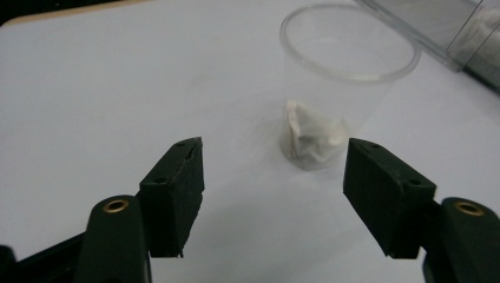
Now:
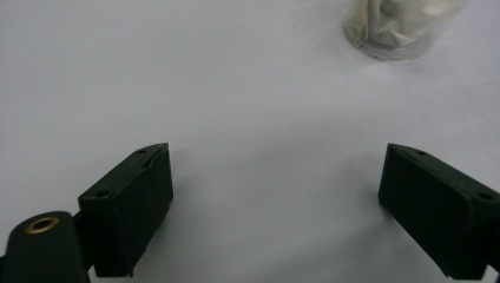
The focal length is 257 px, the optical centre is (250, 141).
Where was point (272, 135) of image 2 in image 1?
[229, 240]
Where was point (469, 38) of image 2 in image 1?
hidden
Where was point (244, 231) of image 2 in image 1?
out of view
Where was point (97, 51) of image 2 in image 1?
[92, 173]
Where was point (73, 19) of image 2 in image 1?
[72, 144]
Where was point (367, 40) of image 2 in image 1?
[295, 157]
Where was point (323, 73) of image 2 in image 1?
[266, 184]
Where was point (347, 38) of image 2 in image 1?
[283, 152]
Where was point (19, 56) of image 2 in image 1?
[28, 181]
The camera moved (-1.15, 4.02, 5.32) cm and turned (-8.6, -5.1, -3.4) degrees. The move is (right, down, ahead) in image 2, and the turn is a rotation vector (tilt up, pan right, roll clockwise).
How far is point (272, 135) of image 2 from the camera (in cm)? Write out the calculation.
In image 1: (229, 240)
Lens distortion: small
Corrected for the turn = (229, 240) rotated by (8.6, 5.1, 3.4) degrees = (248, 197)
Parallax in y = 197 - 135 = 62 px
Pixels from centre = 197 - 141 = 56 px
Depth = (focal length * move down - pixels from centre * move ahead) / parallax = (257 * 4.02 - 56 * 5.32) / 62 = (1033.14 - 297.92) / 62 = 735.22 / 62 = 11.9 cm
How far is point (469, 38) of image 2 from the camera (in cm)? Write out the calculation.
In image 1: hidden, so can't triangulate
Depth by eye ~ 14.6 cm
